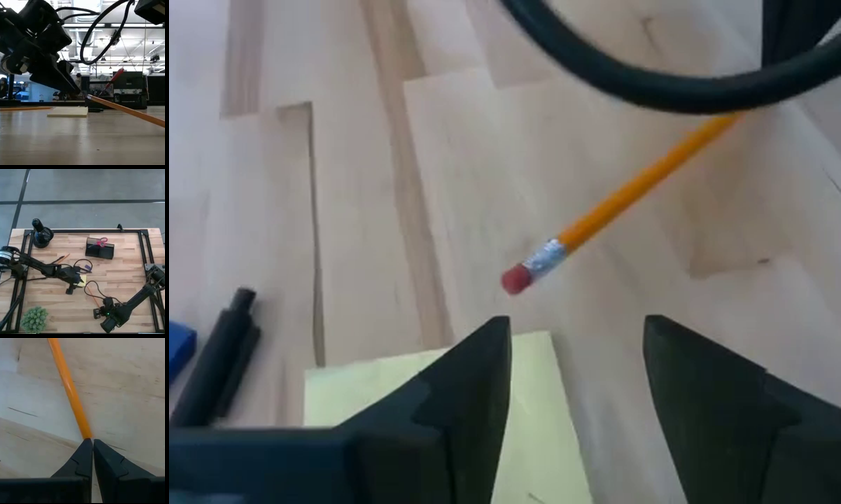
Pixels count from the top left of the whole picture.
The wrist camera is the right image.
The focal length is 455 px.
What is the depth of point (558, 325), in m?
0.155
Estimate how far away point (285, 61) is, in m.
0.241
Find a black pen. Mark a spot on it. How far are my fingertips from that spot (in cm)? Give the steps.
Where the fingertips would meet: at (579, 336), depth: about 11.0 cm
Black pen: at (218, 357), depth: about 14.6 cm
Ahead = object depth - fingertip depth = 14.6 - 11.0 = 3.6 cm
Right of the fingertips: about -11.4 cm
Down from the fingertips: about 1.4 cm
Straight-line distance = sqrt(ahead^2 + right^2 + down^2) = sqrt(3.6^2 + (-11.4)^2 + 1.4^2) = 12.0 cm
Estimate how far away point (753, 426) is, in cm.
6.1
